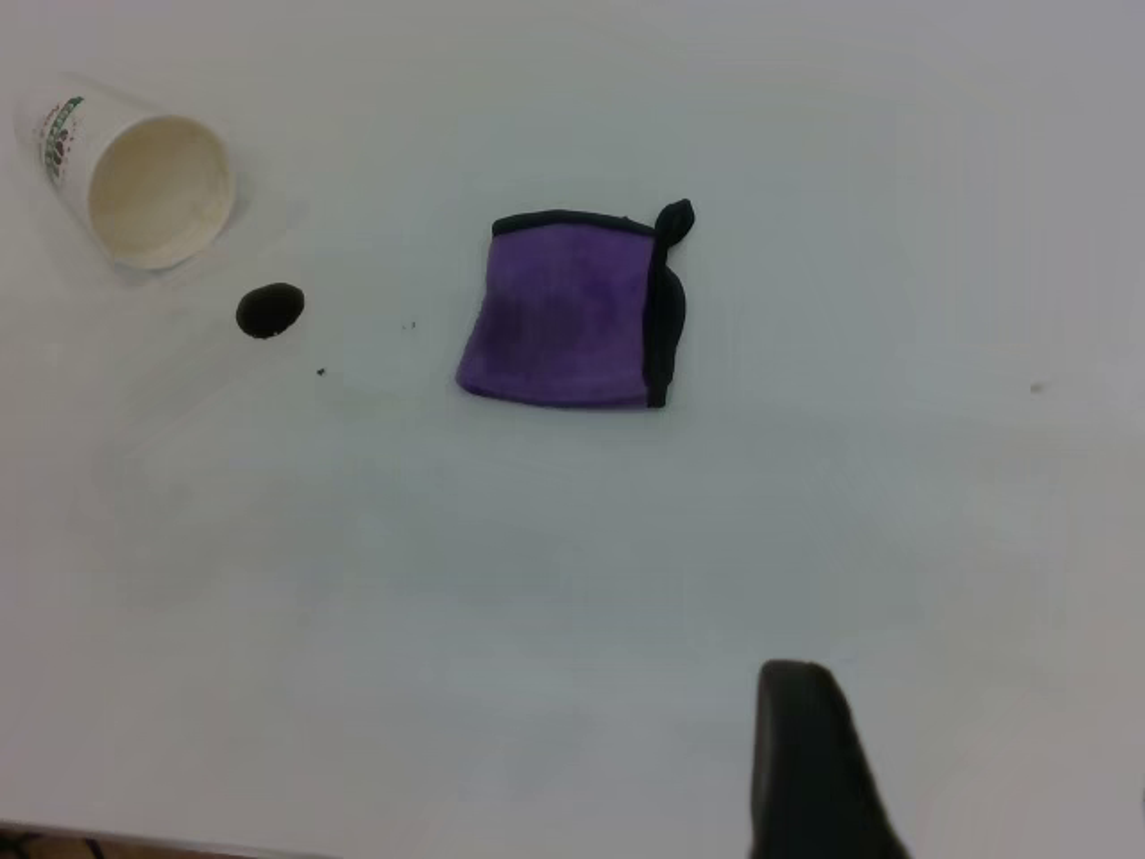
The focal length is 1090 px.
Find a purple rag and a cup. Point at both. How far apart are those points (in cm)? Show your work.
Purple rag: pixel (578, 326), depth ≈ 58.5 cm
Cup: pixel (140, 170), depth ≈ 59.1 cm
Difference across the image ≈ 25.1 cm
Depth difference = 59.1 - 58.5 = 0.6 cm
Total distance = √(difference across the image² + depth difference²) = √(25.1² + 0.6²) = 25.1 cm
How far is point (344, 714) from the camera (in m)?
0.490
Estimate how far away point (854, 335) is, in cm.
57.7
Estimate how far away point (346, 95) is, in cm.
67.0
